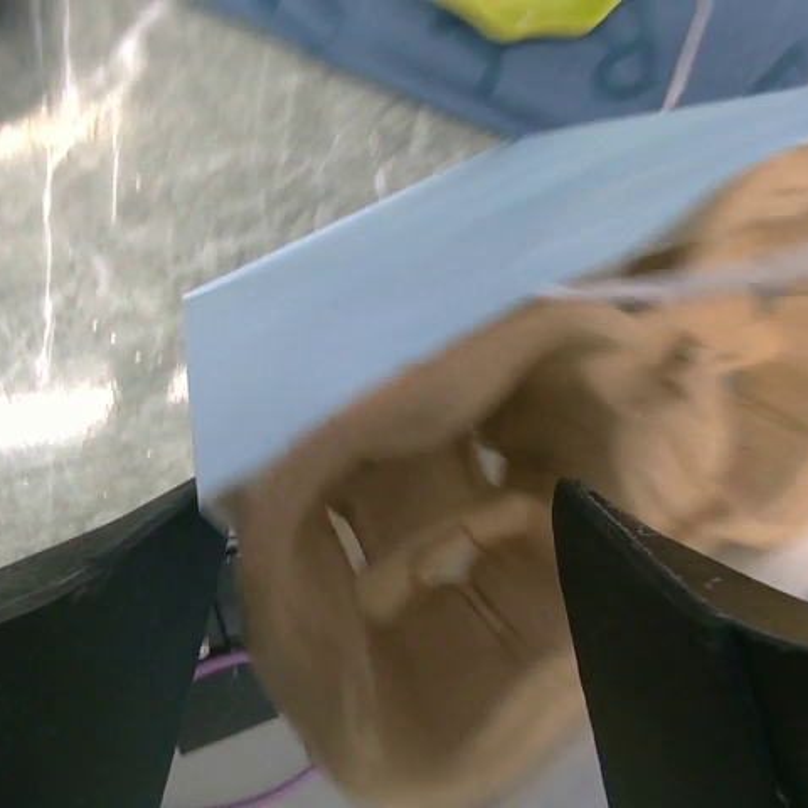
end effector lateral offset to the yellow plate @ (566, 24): right 3.3 inches
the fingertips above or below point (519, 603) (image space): above
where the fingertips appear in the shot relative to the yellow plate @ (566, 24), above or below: below
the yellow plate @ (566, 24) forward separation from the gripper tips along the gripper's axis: 12.3 inches
